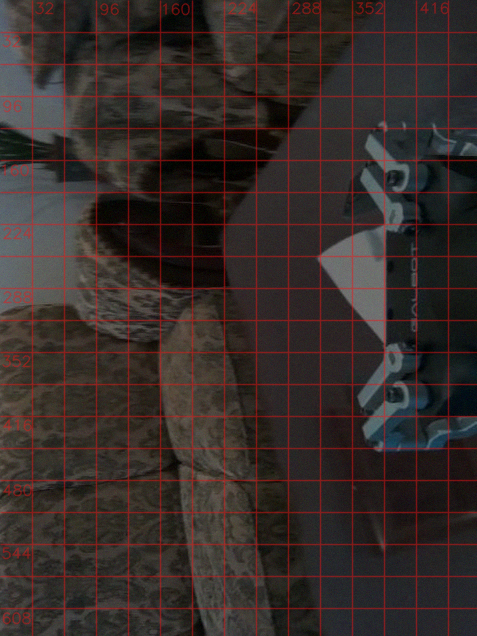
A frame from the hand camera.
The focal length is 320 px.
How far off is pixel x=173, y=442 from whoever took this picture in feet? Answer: Around 4.1 feet.
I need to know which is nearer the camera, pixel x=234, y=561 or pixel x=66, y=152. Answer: The closer one is pixel x=234, y=561.
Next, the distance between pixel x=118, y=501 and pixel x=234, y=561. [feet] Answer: I'd say 1.9 feet.
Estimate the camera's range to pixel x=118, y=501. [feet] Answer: Its depth is about 4.1 feet.
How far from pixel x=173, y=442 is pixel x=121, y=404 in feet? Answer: Around 0.7 feet.
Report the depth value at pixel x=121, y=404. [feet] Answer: Depth: 4.3 feet.
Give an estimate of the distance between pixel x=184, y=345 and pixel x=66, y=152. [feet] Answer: About 4.4 feet apart.
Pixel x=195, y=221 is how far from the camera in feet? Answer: Pixel x=195, y=221 sits about 3.4 feet away.
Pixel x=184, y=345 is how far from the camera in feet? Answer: Looks like 3.3 feet.
